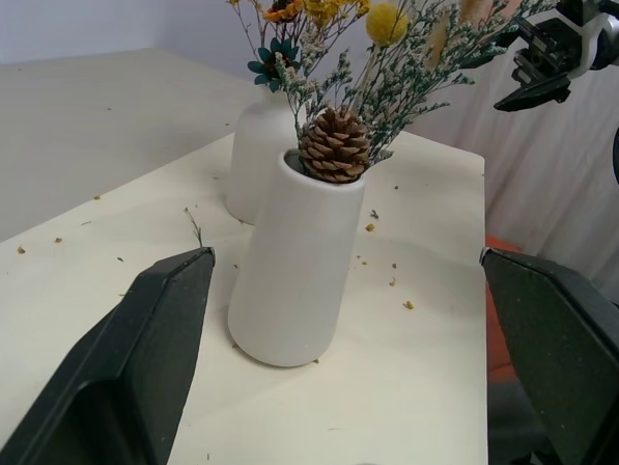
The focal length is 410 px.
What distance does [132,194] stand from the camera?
1.375ft

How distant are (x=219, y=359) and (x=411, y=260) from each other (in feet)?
0.773

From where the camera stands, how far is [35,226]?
348 mm

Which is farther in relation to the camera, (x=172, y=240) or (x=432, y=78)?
(x=172, y=240)

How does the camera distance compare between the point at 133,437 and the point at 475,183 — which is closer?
the point at 133,437

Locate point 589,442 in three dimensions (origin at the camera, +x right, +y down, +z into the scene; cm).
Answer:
(4.6, 3.5, 6.6)

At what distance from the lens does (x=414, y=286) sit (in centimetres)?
39.3

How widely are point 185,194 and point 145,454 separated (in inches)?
15.68

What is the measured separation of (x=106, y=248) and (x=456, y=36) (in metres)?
0.306

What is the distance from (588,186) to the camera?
1408mm

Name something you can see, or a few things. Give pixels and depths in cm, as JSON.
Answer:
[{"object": "pine cone", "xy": [335, 143], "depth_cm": 21.5}]

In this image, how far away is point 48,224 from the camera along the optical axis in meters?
0.352

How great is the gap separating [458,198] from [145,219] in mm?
433

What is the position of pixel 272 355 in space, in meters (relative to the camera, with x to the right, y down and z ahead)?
(-0.025, 0.083, 0.271)

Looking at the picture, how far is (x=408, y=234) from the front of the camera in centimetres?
47.4

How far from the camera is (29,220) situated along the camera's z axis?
353 millimetres

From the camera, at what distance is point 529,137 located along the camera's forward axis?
1409mm

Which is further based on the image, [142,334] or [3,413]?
[3,413]
